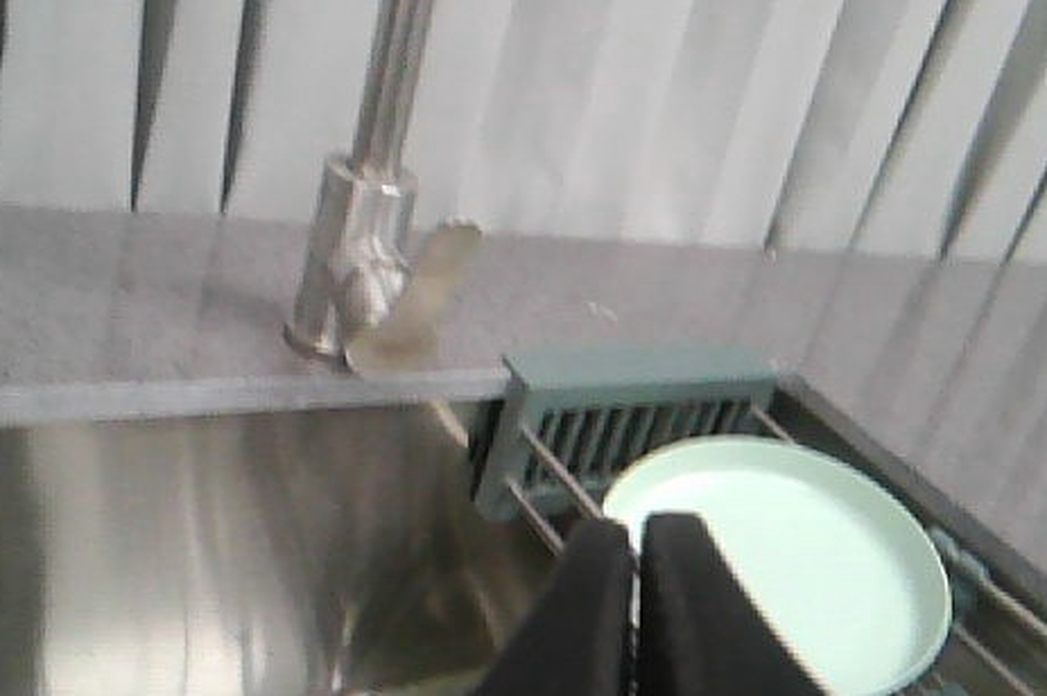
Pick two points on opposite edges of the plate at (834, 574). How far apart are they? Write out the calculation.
Real span ≈ 18.0 cm
Edge pixels: (669, 445), (936, 654)
Span in pixels = √((936 − 669)² + (654 − 445)²) = 339 px
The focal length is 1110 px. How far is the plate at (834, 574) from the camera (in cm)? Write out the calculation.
Distance from the camera = focal length × real span / span in pixels = 1110 × 18.0 / 339 = 58.9 cm
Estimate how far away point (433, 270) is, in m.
0.473
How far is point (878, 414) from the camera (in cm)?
70.2
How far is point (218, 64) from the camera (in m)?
0.610
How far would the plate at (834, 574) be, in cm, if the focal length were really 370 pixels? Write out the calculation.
Distance from the camera = focal length × real span / span in pixels = 370 × 18.0 / 339 = 19.6 cm
